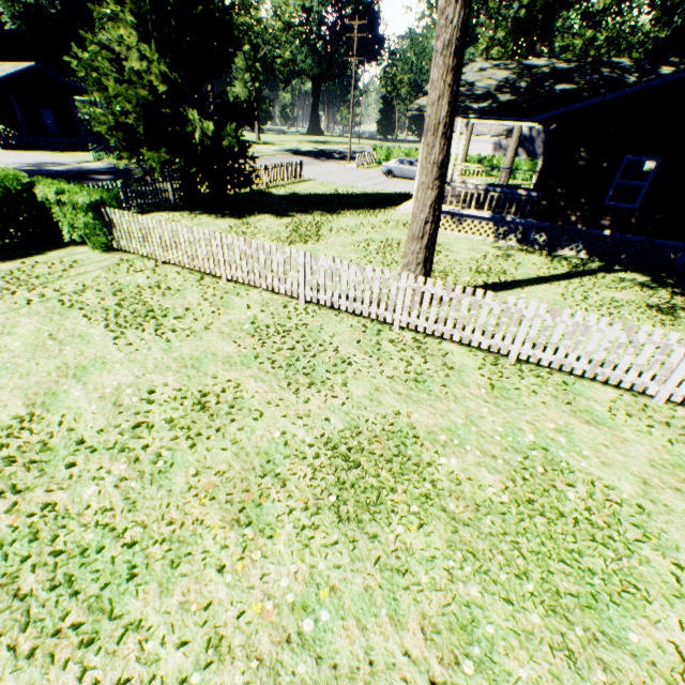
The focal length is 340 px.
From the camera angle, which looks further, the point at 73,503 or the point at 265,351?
the point at 265,351

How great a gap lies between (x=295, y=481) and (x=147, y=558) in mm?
1756

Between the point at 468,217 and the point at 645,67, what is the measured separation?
27.5ft

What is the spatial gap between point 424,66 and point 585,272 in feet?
275

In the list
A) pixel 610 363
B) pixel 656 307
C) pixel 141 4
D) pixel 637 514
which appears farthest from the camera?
pixel 141 4

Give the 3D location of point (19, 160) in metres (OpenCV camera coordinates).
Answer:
(-25.31, -14.31, 26.86)

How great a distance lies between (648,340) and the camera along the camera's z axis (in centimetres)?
584

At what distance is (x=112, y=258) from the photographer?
10.7 metres

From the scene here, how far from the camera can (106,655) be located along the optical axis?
9.72 ft

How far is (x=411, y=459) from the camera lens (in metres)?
4.88

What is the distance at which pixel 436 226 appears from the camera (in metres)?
7.93

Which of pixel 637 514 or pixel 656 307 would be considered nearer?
pixel 637 514

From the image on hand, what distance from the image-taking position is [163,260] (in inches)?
406

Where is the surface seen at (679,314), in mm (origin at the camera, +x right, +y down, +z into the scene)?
(9352, -788, 9516)

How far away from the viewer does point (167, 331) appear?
7344mm

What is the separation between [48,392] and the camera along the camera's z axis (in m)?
5.61

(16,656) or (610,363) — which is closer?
(16,656)

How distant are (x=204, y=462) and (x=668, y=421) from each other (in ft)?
24.7

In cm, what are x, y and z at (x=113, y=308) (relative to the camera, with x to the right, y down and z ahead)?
(-535, -79, 802)

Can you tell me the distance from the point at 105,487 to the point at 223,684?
263cm

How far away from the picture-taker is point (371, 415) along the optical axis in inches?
219

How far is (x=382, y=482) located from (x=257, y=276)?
6.35m

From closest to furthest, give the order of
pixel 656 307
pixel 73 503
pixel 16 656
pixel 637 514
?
pixel 16 656, pixel 73 503, pixel 637 514, pixel 656 307
